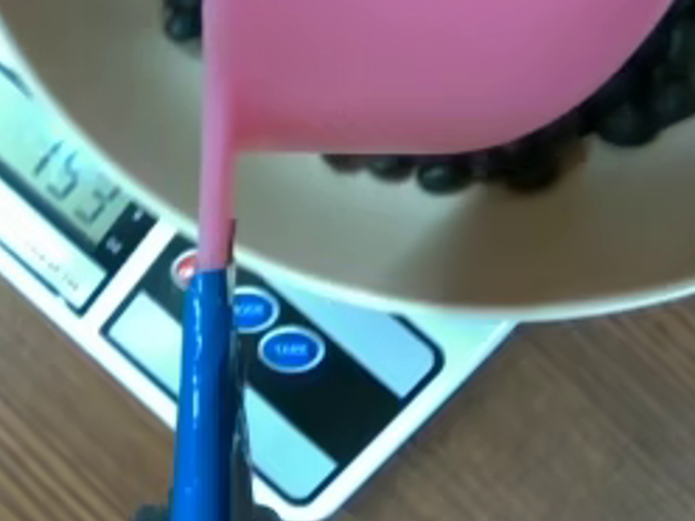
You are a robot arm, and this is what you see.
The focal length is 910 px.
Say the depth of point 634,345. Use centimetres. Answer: 23.5
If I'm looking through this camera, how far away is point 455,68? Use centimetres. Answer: 8.9
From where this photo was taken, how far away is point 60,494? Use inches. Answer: 9.8
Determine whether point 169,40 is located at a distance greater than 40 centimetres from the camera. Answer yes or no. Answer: No
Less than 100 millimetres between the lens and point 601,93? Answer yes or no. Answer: No
